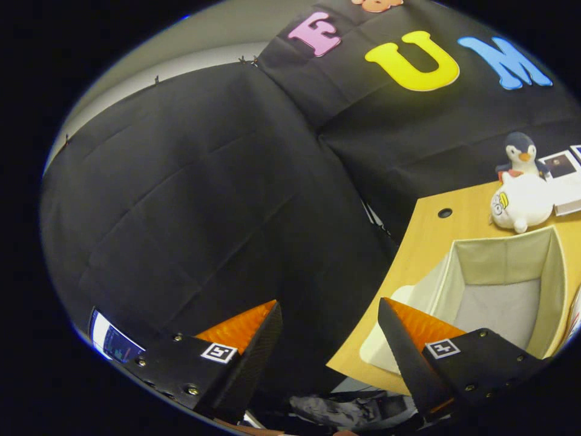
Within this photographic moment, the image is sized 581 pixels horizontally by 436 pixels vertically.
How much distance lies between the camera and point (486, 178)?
487 millimetres

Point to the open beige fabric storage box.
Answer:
(550, 303)

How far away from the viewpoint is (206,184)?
2.063 ft

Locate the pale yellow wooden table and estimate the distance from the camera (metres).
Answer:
[432, 242], 0.515 metres

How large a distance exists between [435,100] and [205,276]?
3.557 ft

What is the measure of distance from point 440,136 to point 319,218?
66.3cm

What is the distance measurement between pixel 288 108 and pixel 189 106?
0.481 m

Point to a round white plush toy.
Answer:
(520, 203)

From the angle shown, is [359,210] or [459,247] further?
[359,210]

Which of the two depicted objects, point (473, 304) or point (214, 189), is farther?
point (214, 189)

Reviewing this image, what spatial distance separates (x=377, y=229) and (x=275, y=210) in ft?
2.015

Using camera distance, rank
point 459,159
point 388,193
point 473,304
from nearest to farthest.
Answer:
point 473,304 → point 459,159 → point 388,193

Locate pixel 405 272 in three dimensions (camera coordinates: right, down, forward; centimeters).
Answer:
(34.6, 19.1, 51.1)

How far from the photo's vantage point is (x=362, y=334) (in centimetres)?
41.3

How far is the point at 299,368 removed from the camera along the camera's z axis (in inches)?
26.32

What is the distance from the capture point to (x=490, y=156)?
424 millimetres

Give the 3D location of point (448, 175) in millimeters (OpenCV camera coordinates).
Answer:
(657, -220, 630)

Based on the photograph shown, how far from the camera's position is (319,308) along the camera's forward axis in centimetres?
79.0

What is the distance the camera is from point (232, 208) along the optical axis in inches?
26.38

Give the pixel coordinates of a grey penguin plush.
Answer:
(520,152)

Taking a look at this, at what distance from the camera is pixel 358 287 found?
35.83 inches
